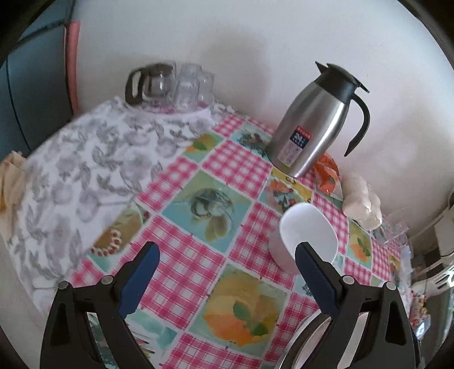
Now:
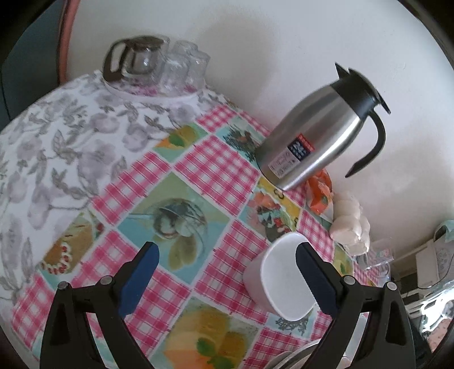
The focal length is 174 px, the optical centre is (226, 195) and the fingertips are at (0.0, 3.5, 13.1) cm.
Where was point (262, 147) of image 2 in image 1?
[271, 144]
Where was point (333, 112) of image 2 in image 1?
[321, 103]
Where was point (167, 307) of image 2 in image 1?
[206, 274]
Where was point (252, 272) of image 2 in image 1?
[275, 243]
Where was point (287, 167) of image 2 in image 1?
[293, 156]
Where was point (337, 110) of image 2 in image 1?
[324, 101]
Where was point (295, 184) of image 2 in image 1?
[303, 171]
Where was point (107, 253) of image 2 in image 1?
[153, 233]
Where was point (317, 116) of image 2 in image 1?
[309, 109]
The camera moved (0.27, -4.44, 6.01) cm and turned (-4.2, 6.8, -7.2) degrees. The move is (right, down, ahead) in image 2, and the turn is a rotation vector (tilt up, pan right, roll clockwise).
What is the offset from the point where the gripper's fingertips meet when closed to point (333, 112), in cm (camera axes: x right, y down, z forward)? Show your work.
Match in image 1: (321, 103)
Lens distortion: too large to triangulate
Depth by eye ≈ 21.4 cm
Right of the camera ≈ 16.9 cm
Down from the camera ≈ -13.0 cm
Offset = (right, down, depth) − fingertips = (16.9, -13.0, 21.4) − (0.0, 3.5, 13.1) = (16.9, -16.5, 8.3) cm
Between the fingers? no
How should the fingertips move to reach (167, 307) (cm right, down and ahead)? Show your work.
Match in image 1: (206, 274)
Lens distortion: too large to triangulate
Depth by eye ≈ 16.5 cm
Right of the camera ≈ -6.9 cm
Down from the camera ≈ 13.2 cm
Offset = (right, down, depth) − fingertips = (-6.9, 13.2, 16.5) − (0.0, 3.5, 13.1) = (-6.9, 9.7, 3.4) cm
Between the fingers? no
